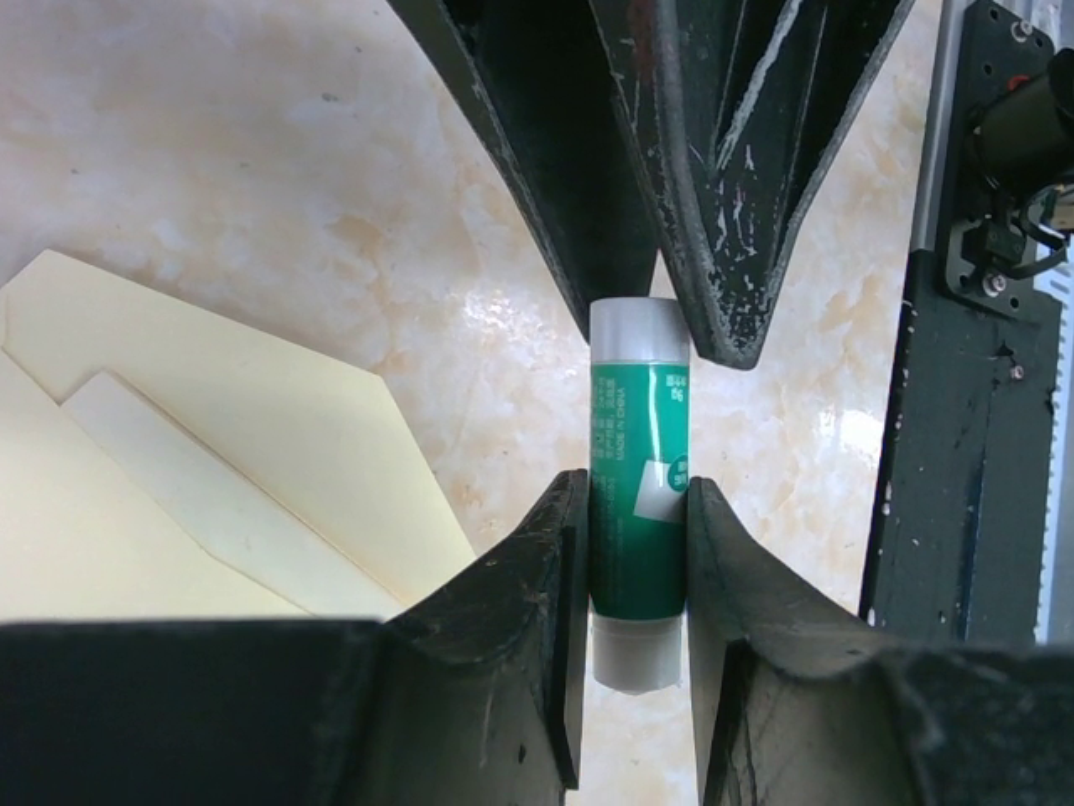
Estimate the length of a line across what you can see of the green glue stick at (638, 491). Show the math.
True span ≈ 7.4 cm
Edge pixels: (637, 692), (640, 298)
Span in the image = √((640 − 637)² + (692 − 298)²) = 394 px
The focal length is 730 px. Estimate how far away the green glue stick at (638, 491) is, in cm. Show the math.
Distance = focal length × true span / span in the image = 730 × 7.4 / 394 = 13.7 cm
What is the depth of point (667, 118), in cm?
10.5
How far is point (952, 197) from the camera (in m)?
0.417
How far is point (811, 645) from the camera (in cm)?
6.6
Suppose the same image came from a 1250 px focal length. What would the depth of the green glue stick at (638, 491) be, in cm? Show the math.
Distance = focal length × true span / span in the image = 1250 × 7.4 / 394 = 23.5 cm
